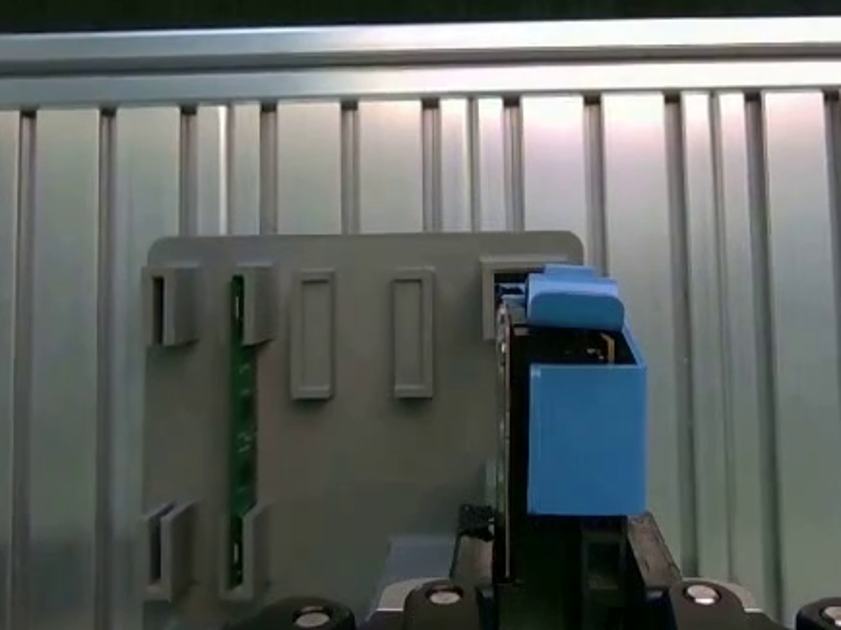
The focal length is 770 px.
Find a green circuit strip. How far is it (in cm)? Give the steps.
Position in the image: (241, 353)
Endpoints: (240, 584), (243, 280)
Apparent size = √((243 − 240)² + (584 − 280)²) = 304 px
True size ≈ 13.5 cm
Depth = focal length × true size ÷ apparent size = 770 × 13.5 ÷ 304 = 34.2 cm
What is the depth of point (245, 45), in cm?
37.3
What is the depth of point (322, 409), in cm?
35.5
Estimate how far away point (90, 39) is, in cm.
37.1
